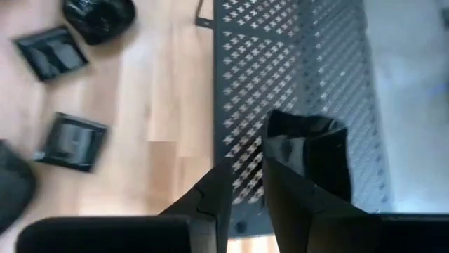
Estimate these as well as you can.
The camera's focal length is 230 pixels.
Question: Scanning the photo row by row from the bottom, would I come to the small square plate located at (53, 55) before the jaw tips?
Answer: no

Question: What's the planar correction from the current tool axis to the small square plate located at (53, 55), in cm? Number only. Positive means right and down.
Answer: -23.8, -4.0

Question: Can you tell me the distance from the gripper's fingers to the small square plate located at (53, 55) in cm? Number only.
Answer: 32.0

